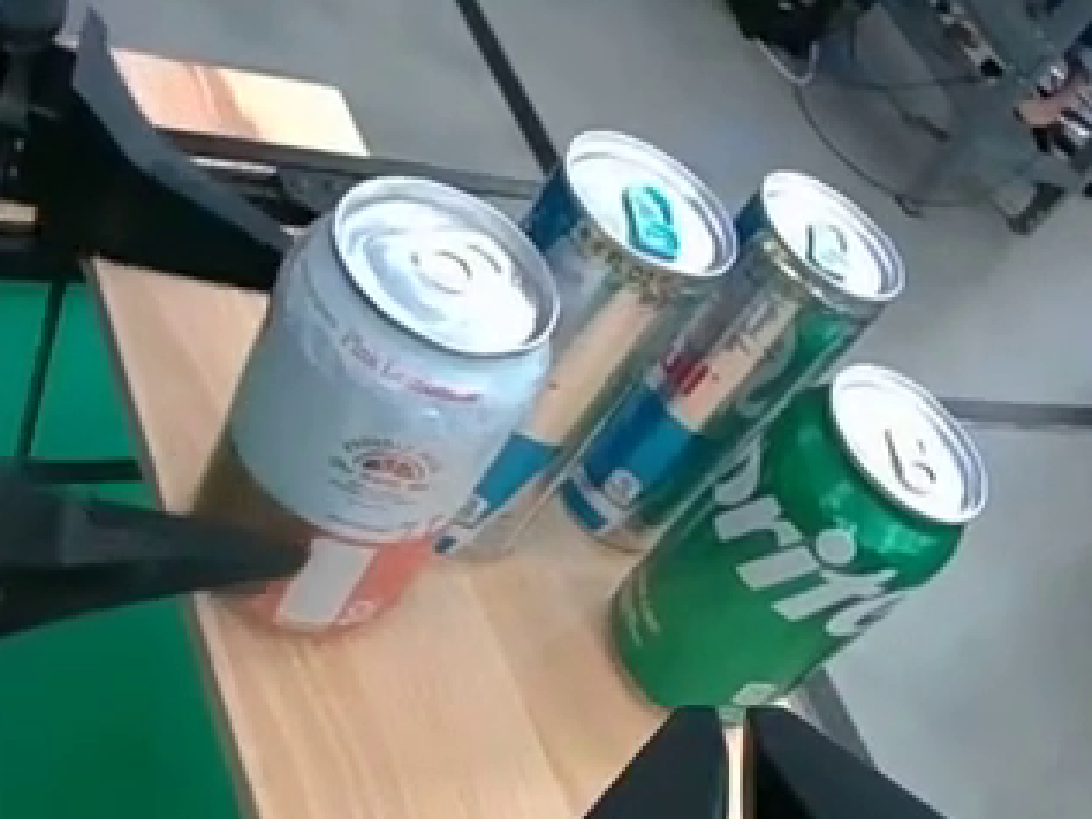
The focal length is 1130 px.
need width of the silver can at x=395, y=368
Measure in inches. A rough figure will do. About 2 in across.
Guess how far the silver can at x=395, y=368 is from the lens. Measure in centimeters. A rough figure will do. Maybe 24 cm.
